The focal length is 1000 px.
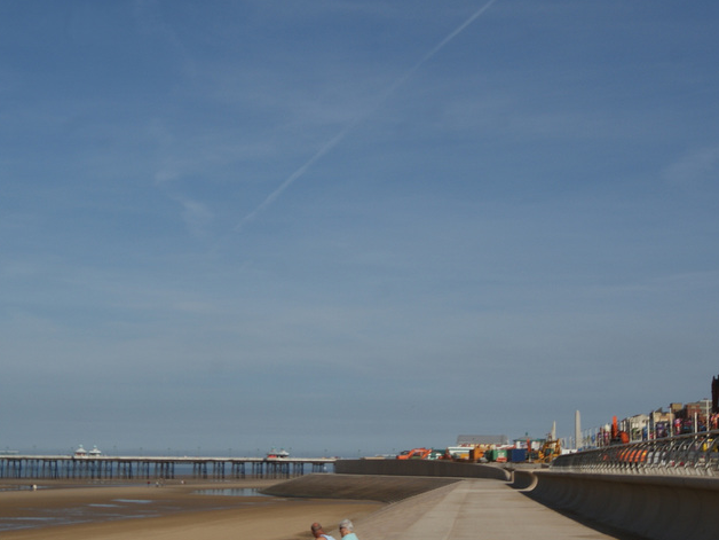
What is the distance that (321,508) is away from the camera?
68.6 metres

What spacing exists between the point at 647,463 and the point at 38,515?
43.0m

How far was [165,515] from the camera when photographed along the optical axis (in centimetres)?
5881

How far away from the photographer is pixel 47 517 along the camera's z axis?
5749 cm

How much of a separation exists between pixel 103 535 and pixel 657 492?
27.8 m

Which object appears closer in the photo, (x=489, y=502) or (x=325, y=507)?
(x=489, y=502)

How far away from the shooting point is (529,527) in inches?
1004

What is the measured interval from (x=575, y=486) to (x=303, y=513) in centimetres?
2667

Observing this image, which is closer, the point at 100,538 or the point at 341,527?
the point at 341,527

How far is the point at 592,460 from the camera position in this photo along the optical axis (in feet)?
145

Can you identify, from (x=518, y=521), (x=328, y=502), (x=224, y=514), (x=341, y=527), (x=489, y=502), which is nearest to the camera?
(x=341, y=527)

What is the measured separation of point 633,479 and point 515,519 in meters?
5.83

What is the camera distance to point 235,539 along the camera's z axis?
4154 cm

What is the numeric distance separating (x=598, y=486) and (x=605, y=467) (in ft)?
16.9

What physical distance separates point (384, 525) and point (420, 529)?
3650 millimetres

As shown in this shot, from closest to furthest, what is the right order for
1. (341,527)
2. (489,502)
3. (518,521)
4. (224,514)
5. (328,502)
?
(341,527) → (518,521) → (489,502) → (224,514) → (328,502)

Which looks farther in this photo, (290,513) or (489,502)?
(290,513)

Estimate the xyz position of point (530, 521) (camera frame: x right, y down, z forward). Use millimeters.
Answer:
(4866, 7098, 28452)

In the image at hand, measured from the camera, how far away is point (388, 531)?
2621cm

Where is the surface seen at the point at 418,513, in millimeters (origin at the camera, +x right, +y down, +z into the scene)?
(2030, 8274, 34400)

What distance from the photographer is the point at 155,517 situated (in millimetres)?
56735

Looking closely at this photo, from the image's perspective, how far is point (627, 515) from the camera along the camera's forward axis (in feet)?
83.3

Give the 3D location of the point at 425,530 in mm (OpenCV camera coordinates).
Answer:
(1668, 6525, 25348)
